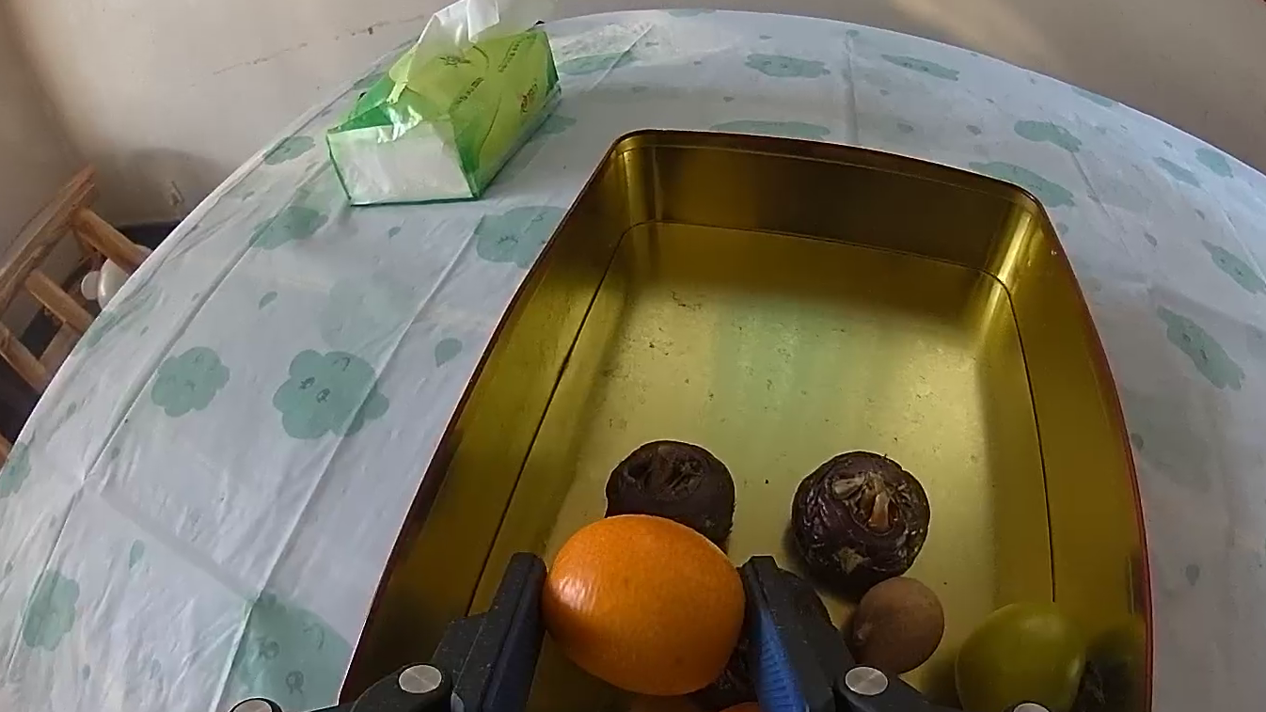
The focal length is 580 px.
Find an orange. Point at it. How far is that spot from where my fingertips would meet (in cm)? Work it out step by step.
Where the fingertips would meet: at (639, 569), depth: about 13.1 cm
Orange: at (640, 598), depth: about 9.6 cm
Forward = object depth - fingertip depth = 9.6 - 13.1 = -3.5 cm
Right of the fingertips: about 0.0 cm
Down from the fingertips: about -0.4 cm
Total distance = sqrt(forward^2 + right^2 + down^2) = sqrt((-3.5)^2 + 0.0^2 + (-0.4)^2) = 3.5 cm
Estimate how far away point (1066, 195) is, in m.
0.260
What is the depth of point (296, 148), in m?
0.380
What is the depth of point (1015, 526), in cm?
15.6
